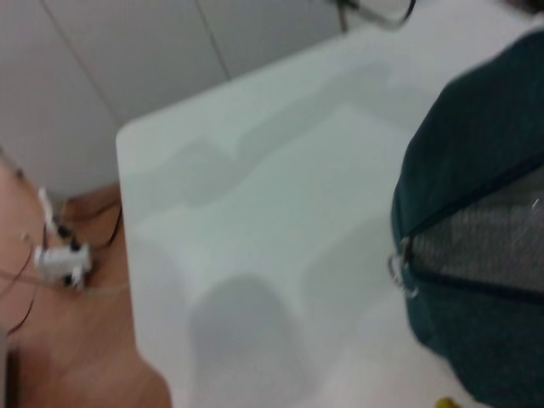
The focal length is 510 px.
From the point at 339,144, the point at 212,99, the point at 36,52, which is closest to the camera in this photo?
the point at 339,144

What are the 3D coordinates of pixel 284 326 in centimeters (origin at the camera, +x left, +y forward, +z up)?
(-0.5, 43.4, -10.2)

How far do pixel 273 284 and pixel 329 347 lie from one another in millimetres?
83

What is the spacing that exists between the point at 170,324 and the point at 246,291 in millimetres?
74

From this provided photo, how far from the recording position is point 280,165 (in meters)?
0.577

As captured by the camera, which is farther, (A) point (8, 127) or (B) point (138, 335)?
(A) point (8, 127)

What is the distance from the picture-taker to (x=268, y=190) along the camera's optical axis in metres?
0.554

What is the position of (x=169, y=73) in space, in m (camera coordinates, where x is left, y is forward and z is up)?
(0.291, 1.390, 0.356)

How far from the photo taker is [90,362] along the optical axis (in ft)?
4.289

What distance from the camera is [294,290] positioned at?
0.457 m

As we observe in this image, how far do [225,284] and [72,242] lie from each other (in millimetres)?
1222

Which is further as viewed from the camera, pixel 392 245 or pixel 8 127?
pixel 8 127

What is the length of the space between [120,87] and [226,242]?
1.025 meters

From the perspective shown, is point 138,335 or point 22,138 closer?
point 138,335

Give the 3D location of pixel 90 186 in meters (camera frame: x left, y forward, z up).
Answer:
(0.606, 1.673, 0.062)

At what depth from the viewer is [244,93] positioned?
27.57 inches

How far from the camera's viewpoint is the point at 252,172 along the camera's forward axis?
0.582 metres

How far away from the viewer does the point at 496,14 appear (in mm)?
658

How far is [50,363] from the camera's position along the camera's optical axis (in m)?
1.340

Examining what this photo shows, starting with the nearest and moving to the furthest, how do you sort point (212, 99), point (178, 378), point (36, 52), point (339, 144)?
1. point (178, 378)
2. point (339, 144)
3. point (212, 99)
4. point (36, 52)

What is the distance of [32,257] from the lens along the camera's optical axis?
1603mm

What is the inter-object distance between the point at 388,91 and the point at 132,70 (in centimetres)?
93.9

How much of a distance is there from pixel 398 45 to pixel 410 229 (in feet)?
1.329
